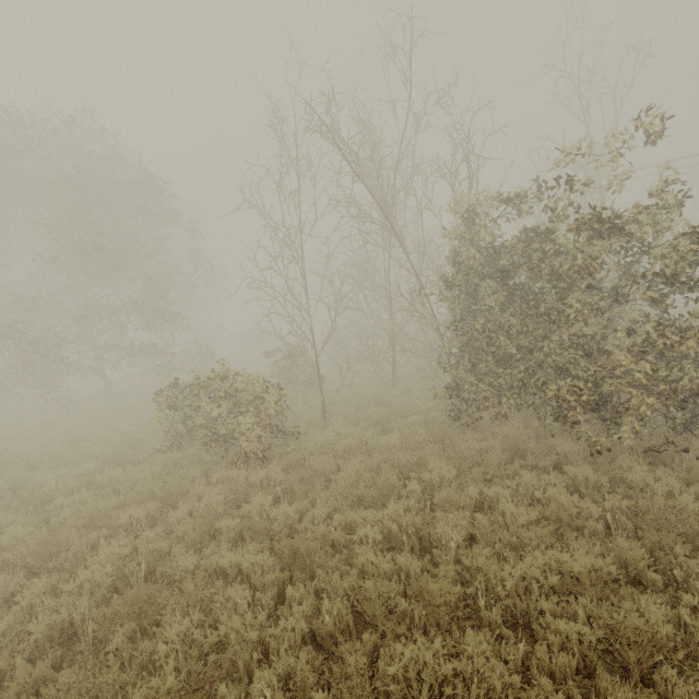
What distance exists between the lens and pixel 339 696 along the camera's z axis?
11.0ft

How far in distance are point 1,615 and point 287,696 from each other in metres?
4.59

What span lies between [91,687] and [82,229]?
659 inches

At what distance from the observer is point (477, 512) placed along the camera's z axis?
6453 millimetres

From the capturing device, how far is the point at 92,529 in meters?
6.87

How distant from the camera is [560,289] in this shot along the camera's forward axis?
7.33 metres

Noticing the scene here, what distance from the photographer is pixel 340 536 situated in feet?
18.9

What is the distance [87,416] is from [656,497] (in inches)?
793

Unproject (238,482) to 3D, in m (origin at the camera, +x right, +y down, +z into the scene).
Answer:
(-2.32, 2.77, 7.30)

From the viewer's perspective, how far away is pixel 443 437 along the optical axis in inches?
371

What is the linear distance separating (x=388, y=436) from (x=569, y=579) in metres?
5.33

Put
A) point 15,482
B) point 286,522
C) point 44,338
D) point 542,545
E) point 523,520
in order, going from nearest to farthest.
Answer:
1. point 542,545
2. point 523,520
3. point 286,522
4. point 15,482
5. point 44,338

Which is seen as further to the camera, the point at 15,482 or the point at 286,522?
the point at 15,482

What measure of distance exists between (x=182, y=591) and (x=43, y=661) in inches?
61.8

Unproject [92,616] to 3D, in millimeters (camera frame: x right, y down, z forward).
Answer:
(-3375, 3504, 4586)

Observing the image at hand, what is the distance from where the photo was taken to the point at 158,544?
5723 millimetres

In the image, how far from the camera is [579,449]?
797 cm

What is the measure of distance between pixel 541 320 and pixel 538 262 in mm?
1373

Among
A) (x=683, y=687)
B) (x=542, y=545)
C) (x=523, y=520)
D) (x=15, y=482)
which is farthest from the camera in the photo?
(x=15, y=482)

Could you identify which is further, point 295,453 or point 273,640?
point 295,453

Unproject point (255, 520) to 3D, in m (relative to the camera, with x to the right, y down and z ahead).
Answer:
(-1.59, 2.88, 5.88)

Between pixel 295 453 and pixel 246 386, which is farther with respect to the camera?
pixel 246 386

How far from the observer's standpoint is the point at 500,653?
382cm
